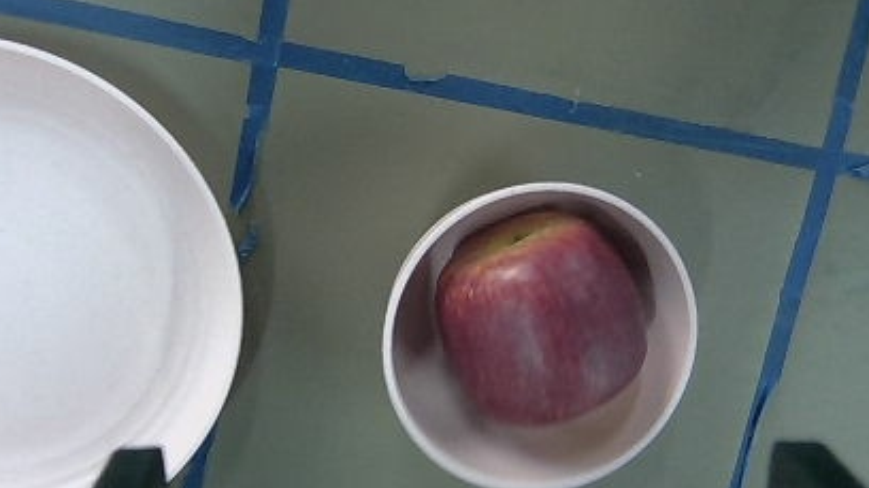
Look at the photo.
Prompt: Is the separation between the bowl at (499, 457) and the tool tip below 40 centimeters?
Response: Yes.

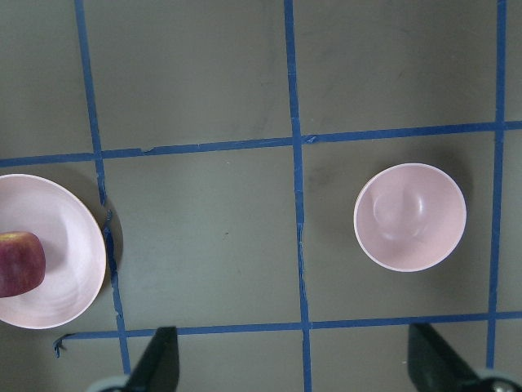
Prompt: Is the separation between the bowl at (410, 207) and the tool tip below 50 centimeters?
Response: Yes.

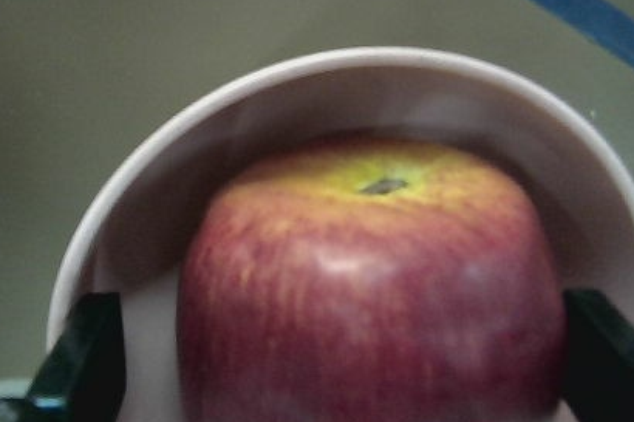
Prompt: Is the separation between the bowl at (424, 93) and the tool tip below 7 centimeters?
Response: Yes.

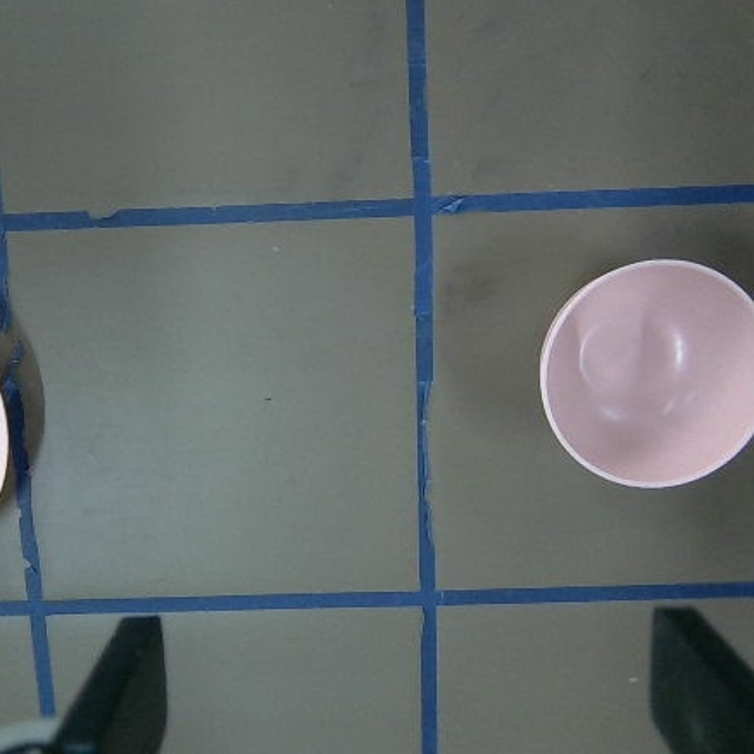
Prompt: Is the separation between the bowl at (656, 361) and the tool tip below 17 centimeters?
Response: No.

